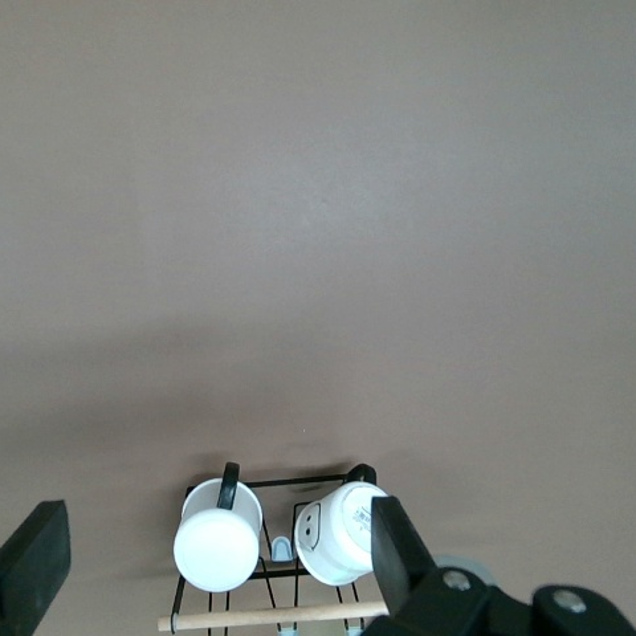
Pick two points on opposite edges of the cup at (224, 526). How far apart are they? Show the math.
Real size ≈ 8.0 cm
Edge pixels: (181, 523), (259, 530)
Apparent size = sqrt((259 - 181)^2 + (530 - 523)^2) = 78 px
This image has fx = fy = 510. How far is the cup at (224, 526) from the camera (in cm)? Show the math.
Depth = focal length * real size / apparent size = 510 * 8.0 / 78 = 52.3 cm
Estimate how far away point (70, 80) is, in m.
0.597
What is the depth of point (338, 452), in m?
0.660
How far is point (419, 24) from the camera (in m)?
0.590
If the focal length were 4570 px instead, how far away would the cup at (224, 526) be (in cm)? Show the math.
Depth = focal length * real size / apparent size = 4570 * 8.0 / 78 = 468.7 cm
